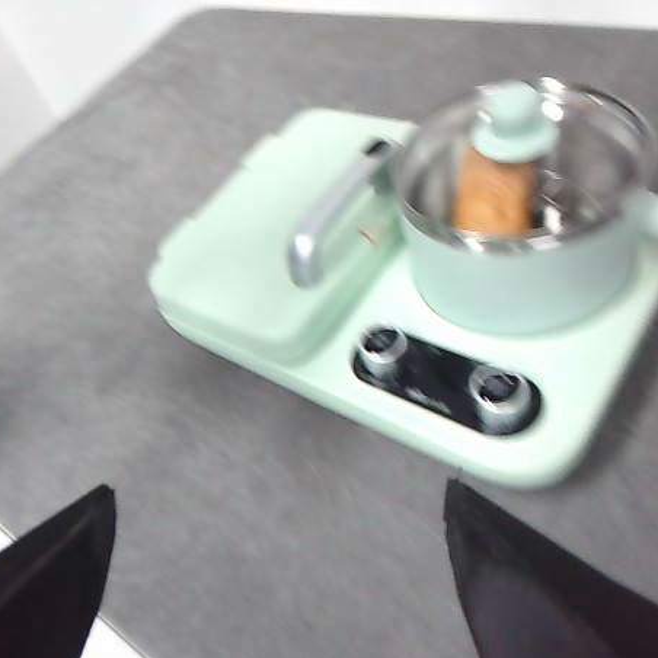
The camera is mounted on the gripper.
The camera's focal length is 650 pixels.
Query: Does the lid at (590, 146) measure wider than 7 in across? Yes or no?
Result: no
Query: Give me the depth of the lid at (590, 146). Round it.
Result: about 17 in
